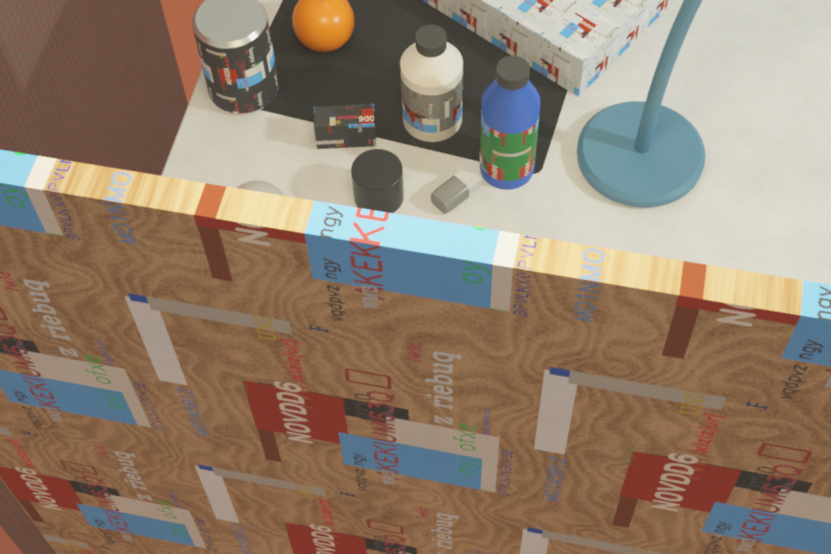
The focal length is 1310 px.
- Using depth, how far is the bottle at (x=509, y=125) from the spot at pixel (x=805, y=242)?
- About 1.0 ft
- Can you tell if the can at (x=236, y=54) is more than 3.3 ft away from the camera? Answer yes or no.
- Yes
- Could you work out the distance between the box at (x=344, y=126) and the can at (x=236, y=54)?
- About 0.4 ft
